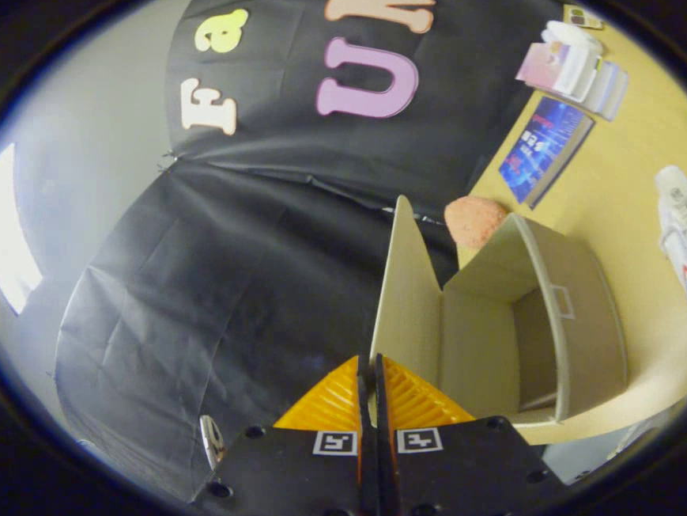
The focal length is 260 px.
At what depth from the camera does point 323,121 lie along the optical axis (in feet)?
2.51

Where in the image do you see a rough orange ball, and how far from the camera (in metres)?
(475, 220), 0.538 metres

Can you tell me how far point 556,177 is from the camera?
0.36 m

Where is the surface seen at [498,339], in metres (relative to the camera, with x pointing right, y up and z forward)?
(0.253, -0.156, 0.355)

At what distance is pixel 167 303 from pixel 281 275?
0.38 m

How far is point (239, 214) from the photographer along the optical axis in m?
0.86

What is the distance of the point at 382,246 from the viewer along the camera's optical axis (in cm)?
89.0

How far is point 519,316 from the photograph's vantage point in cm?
37.0

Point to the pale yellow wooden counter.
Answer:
(639, 178)

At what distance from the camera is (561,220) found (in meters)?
0.34

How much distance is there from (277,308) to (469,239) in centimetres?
54.8

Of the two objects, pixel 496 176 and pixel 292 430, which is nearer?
pixel 292 430

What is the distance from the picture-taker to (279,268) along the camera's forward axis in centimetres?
76.6

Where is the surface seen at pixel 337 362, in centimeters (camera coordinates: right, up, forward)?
(-2.2, -31.3, 62.8)

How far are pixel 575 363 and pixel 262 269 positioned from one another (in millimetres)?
765

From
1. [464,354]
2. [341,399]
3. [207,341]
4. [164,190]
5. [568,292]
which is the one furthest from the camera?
[164,190]

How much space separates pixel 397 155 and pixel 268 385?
901mm

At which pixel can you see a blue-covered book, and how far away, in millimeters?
(544, 149), 360 millimeters

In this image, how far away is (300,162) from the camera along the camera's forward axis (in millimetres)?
919

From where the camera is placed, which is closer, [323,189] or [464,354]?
[464,354]

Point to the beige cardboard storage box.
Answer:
(588, 320)
